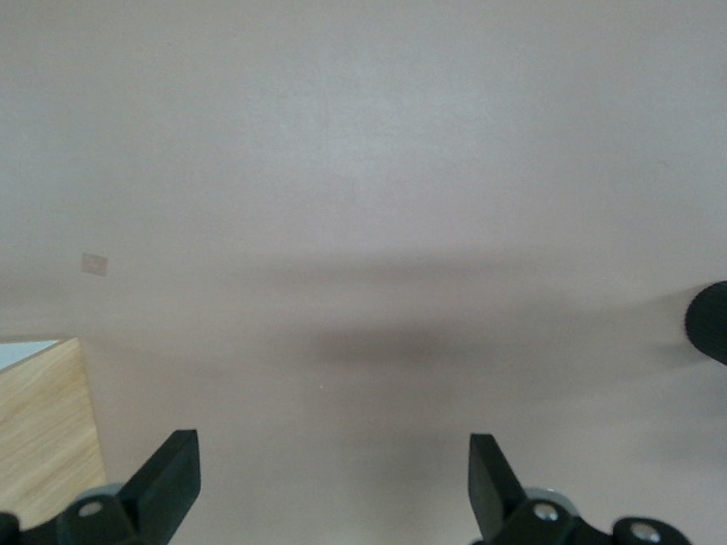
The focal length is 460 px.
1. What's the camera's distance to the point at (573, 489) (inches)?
roughly 22.8 inches
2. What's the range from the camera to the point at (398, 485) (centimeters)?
roughly 58.3 centimeters
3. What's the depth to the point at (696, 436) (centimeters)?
roughly 56.1 centimeters
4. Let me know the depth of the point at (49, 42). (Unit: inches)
roughly 19.3 inches
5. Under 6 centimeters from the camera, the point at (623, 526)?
no
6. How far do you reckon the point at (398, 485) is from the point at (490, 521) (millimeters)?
roughly 500 millimeters
